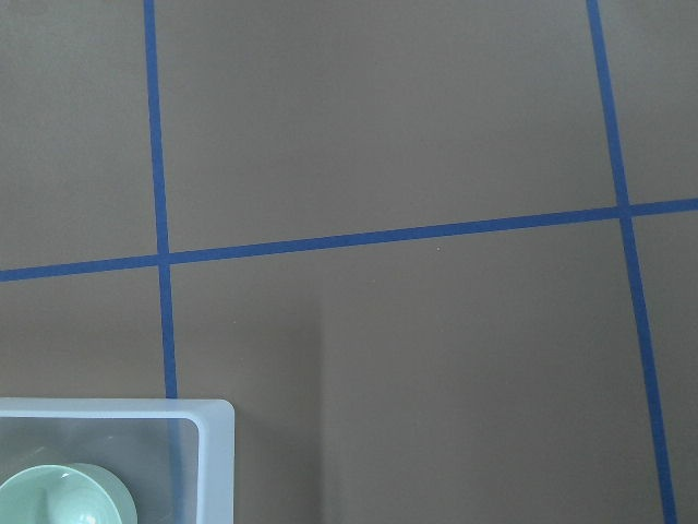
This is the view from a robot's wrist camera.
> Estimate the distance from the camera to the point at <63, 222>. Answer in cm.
Approximately 45.3 centimeters
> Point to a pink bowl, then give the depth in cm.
No pink bowl in this image
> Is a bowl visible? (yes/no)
Yes
